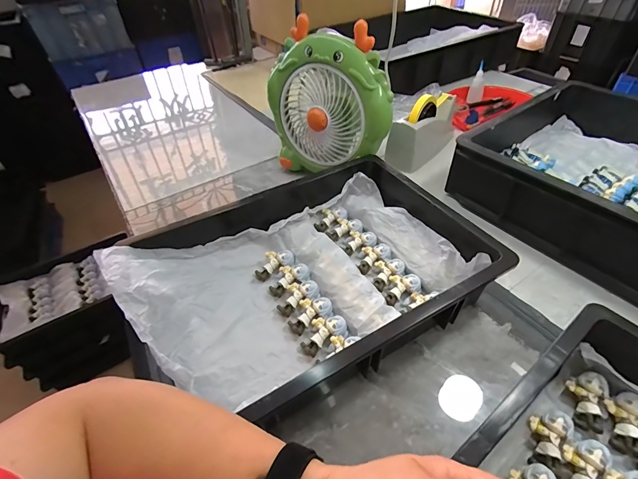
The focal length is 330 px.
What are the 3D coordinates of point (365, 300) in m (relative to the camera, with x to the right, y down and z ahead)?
(0.063, 0.082, 0.452)

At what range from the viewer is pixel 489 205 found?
583mm

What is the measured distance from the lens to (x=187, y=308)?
0.446 meters

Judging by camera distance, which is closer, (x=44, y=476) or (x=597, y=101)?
(x=44, y=476)

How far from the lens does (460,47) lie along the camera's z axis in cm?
97.9

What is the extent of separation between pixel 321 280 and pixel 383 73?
0.346m

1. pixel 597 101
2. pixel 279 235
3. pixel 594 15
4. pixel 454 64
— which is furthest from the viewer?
pixel 594 15

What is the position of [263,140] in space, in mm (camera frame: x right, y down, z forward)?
(-188, -332, 1116)

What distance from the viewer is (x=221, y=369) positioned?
0.403 metres

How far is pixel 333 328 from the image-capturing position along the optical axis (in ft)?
1.388

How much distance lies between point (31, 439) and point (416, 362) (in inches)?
14.66

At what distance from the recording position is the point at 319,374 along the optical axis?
320mm

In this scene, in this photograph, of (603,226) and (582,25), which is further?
(582,25)

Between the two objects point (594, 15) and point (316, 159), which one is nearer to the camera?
point (316, 159)

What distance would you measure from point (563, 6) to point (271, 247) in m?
2.421

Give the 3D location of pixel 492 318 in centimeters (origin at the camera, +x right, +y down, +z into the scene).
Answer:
(24.0, 11.0, 46.2)

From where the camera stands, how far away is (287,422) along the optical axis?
372 mm

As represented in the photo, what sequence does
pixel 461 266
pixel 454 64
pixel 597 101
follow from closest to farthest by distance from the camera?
1. pixel 461 266
2. pixel 597 101
3. pixel 454 64

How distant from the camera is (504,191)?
21.65 inches

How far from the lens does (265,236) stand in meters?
0.565

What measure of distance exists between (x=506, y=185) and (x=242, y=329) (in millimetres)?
468

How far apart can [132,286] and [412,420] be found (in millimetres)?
371

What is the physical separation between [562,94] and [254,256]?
749 mm
